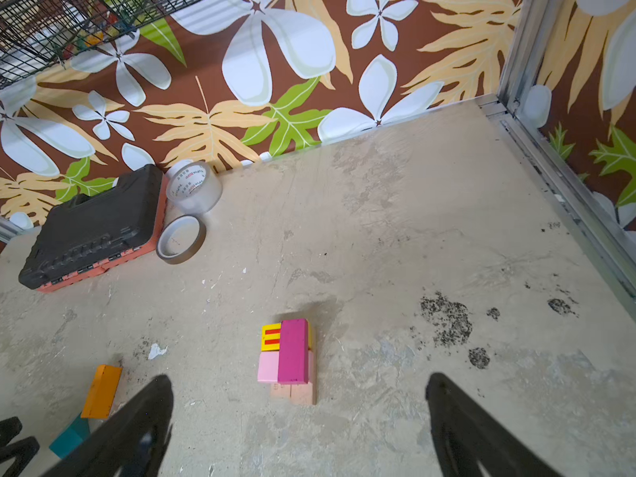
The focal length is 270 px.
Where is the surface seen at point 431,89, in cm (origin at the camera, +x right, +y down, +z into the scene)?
(19.8, -24.7, 48.9)

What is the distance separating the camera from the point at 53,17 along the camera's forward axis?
0.344 meters

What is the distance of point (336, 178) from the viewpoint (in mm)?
462

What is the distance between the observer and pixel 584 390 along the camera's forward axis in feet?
0.834

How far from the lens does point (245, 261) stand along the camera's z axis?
41.6 centimetres

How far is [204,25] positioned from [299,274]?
14.53 inches

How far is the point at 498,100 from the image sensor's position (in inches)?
19.34

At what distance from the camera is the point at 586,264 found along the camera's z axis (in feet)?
1.008

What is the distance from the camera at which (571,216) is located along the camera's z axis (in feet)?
1.180

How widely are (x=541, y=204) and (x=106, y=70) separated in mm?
660

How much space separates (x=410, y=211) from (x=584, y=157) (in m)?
0.242

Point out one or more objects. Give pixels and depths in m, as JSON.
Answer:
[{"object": "magenta bar", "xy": [292, 351], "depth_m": 0.282}, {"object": "orange plank", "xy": [102, 390], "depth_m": 0.335}]

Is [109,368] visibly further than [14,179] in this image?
No

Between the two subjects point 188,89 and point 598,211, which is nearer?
point 598,211

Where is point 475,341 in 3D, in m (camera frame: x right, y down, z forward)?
(0.161, 0.099, 0.291)

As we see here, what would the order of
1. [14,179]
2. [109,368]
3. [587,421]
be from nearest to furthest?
[587,421], [109,368], [14,179]

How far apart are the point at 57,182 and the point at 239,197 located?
1.533 feet

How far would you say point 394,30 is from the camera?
0.414 m
